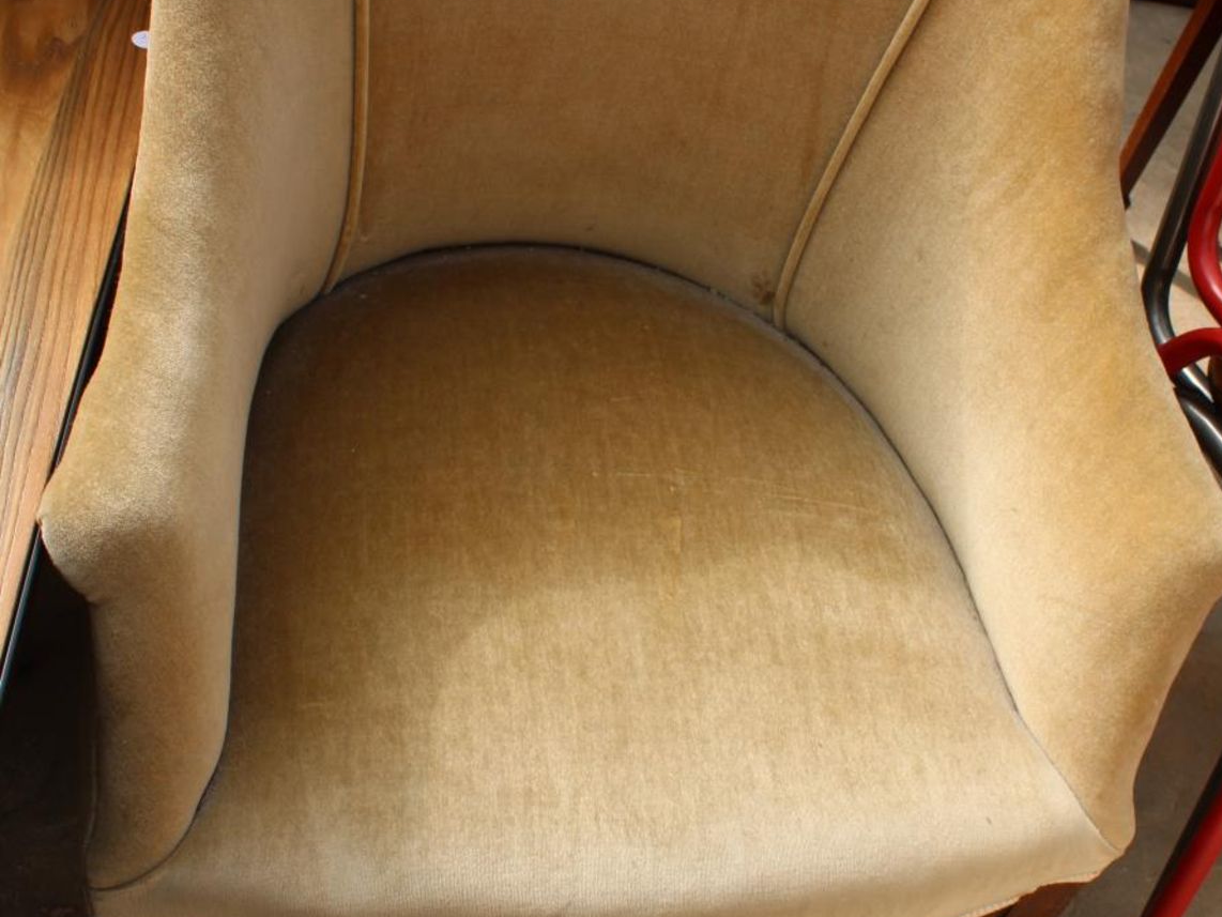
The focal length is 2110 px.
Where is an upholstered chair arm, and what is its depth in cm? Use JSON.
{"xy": [216, 218], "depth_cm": 104.8}
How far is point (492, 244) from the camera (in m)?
1.392
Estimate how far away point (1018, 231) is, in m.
1.235
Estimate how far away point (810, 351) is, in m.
1.402
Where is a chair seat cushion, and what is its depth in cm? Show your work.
Location: (590, 652)
Endpoints: (245, 545), (1108, 849)
Apparent size = √((1108 − 245)² + (849 − 545)²) = 915 px
True size ≈ 50.3 cm
Distance = focal length × true size ÷ apparent size = 2110 × 50.3 ÷ 915 = 116.0 cm
